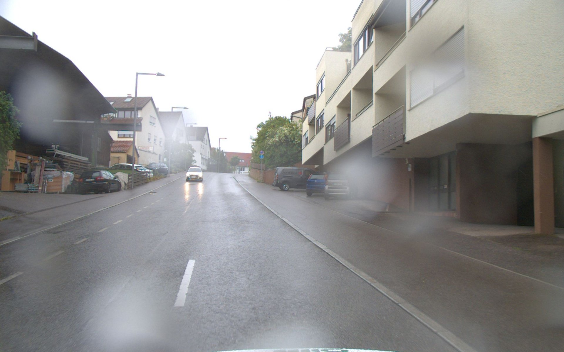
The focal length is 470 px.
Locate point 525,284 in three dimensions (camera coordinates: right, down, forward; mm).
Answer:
(3346, 1498, 6657)

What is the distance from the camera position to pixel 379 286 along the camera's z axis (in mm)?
6561

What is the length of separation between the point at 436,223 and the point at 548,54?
5818 mm

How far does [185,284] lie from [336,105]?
23983mm

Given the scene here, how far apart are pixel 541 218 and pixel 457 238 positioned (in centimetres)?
219

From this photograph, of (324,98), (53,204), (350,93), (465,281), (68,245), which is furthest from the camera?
(324,98)

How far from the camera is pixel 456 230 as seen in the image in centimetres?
1305

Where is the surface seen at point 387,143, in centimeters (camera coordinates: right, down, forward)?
(434, -124, 2042)

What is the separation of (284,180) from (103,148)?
20.7m

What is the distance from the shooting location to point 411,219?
16425 millimetres

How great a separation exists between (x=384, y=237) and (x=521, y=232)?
354 centimetres

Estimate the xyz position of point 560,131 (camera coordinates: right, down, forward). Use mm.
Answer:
(6409, -932, 11108)

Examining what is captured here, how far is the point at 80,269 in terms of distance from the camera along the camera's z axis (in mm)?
7808

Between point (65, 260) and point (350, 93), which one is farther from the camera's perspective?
point (350, 93)

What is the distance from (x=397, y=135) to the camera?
17.2 metres

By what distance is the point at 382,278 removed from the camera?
704 cm

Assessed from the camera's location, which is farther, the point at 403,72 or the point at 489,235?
the point at 403,72

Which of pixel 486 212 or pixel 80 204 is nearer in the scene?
pixel 486 212

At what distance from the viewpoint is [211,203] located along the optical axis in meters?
23.8

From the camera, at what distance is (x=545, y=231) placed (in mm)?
11620

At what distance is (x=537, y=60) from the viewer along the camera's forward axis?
1194 centimetres

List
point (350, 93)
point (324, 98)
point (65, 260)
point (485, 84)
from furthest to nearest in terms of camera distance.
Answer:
1. point (324, 98)
2. point (350, 93)
3. point (485, 84)
4. point (65, 260)

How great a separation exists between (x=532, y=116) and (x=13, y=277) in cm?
1176
